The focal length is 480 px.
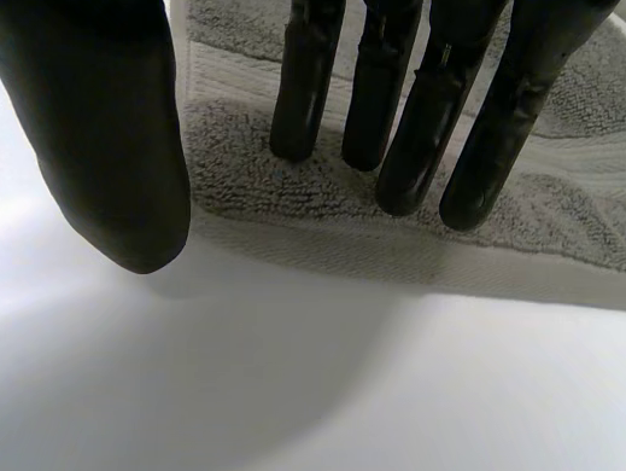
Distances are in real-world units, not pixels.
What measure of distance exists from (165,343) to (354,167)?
0.269 ft

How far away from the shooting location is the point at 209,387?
0.363 ft

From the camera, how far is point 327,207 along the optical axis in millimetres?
149

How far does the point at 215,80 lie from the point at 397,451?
5.27 inches

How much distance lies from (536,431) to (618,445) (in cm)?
3.2

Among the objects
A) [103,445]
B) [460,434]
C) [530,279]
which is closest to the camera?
[103,445]

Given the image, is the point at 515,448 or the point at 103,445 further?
the point at 515,448

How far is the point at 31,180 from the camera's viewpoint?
0.124 m

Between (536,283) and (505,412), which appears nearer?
(505,412)

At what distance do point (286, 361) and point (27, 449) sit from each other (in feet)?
0.189

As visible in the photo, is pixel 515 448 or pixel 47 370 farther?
pixel 515 448

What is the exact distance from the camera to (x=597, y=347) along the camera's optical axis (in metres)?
0.164

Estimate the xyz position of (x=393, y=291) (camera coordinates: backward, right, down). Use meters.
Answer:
(-0.142, 0.024, 0.017)

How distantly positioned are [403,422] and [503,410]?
0.034 m

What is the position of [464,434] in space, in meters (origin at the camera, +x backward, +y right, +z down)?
(-0.127, 0.041, 0.054)

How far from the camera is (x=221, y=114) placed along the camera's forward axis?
0.522 ft

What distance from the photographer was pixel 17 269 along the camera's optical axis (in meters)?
0.111

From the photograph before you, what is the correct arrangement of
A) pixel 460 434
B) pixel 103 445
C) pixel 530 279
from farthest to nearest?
pixel 530 279 → pixel 460 434 → pixel 103 445

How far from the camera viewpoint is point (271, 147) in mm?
155

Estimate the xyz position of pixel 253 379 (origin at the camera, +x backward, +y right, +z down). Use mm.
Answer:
(-115, -14, 35)

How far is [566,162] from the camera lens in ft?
0.751

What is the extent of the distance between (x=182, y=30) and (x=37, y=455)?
15.0 centimetres

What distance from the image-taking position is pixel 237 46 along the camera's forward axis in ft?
0.607
